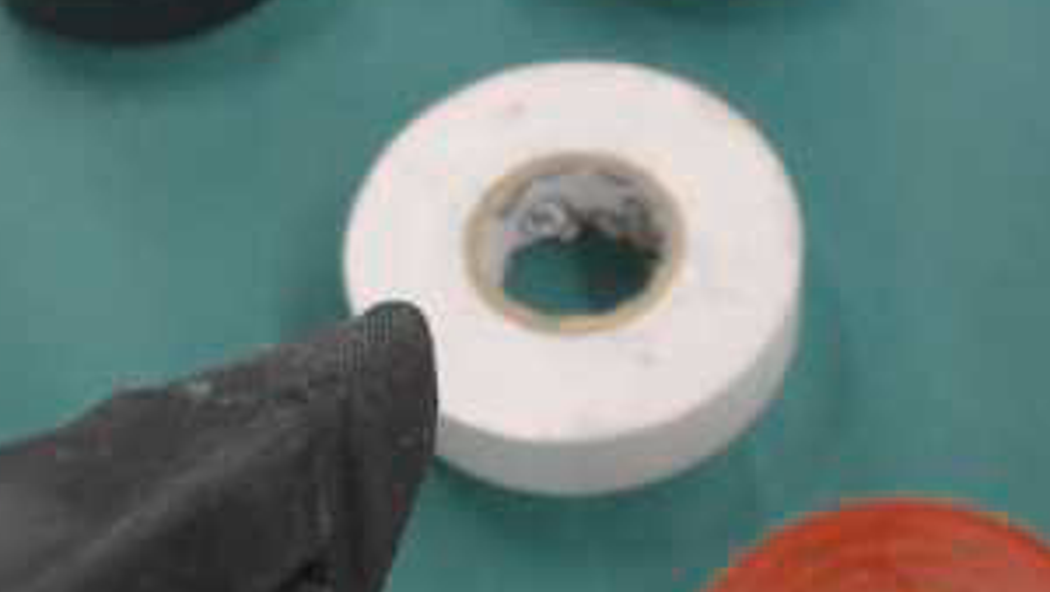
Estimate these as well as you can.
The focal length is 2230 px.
### Quick check: width of the white tape roll?
Looks like 0.076 m.

